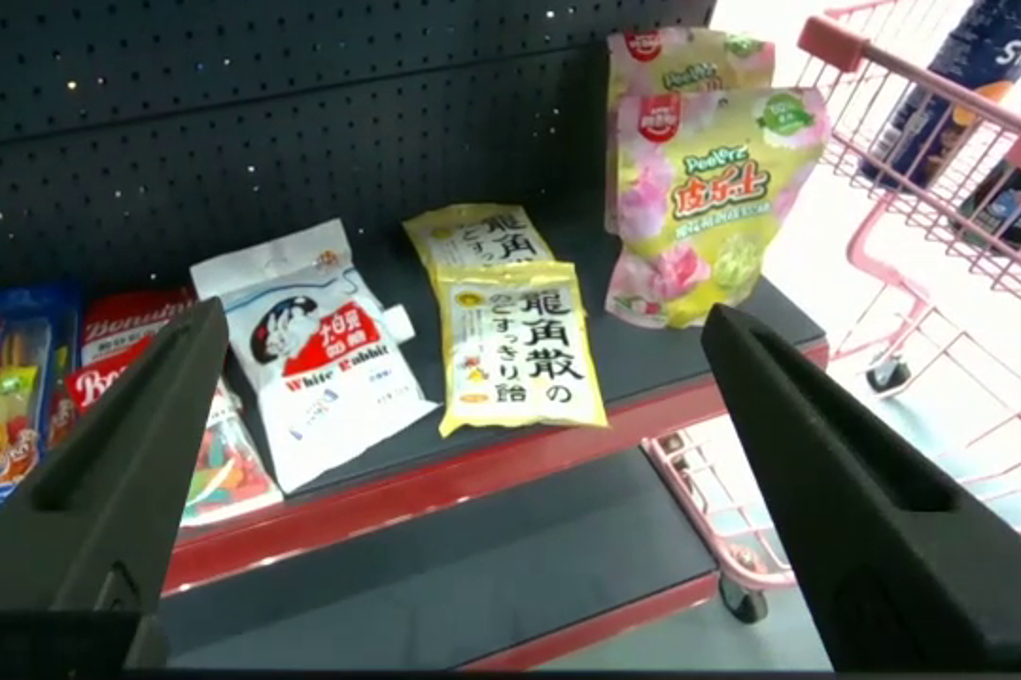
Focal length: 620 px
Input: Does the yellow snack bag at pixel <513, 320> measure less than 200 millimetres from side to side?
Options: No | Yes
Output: Yes
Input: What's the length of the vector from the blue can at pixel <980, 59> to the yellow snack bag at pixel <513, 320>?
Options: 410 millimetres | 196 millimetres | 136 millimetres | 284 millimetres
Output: 410 millimetres
